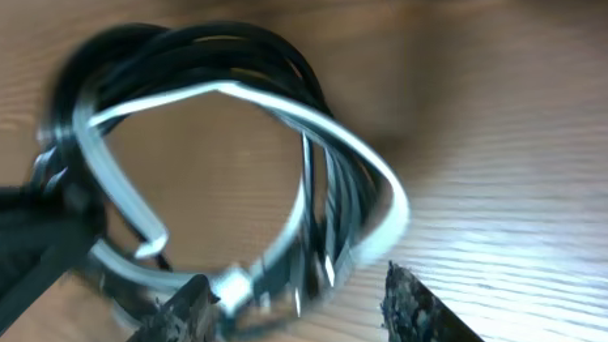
Range to the spot at column 451, row 107? -> Approximately 19.3 centimeters.
What's the camera depth reading for the spot at column 501, row 84? -> Approximately 18.0 centimeters.
Compute the depth of the spot at column 447, row 81 in camera coordinates. -> Approximately 19.2 centimeters.
